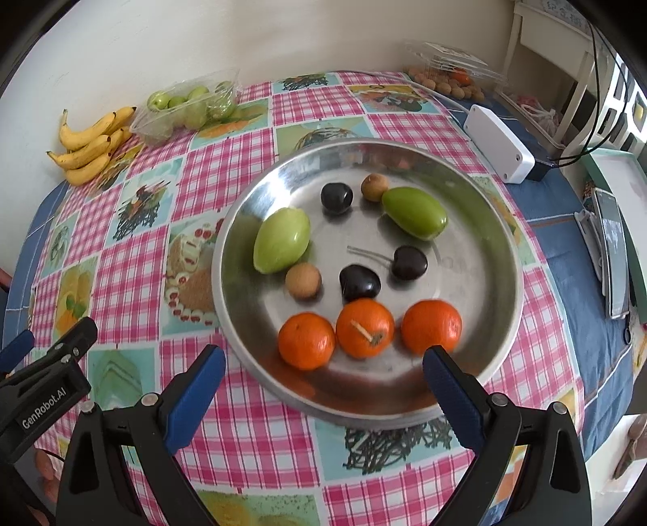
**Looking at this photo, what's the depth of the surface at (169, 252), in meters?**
~0.214 meters.

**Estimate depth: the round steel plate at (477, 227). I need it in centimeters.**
~18.4 centimeters.

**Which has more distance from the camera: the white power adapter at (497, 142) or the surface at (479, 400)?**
The white power adapter at (497, 142).

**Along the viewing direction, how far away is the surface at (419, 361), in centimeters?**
~16.0 centimeters.

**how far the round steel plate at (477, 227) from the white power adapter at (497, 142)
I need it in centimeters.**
~14.6 centimeters.

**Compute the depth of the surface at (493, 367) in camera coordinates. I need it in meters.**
~0.122 meters.

